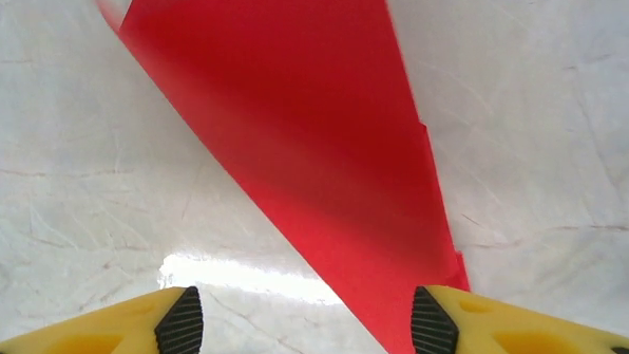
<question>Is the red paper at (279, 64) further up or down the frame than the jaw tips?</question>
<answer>The red paper at (279, 64) is further up in the frame.</answer>
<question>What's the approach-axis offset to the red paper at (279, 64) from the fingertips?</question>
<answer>5.4 cm along the approach axis.</answer>
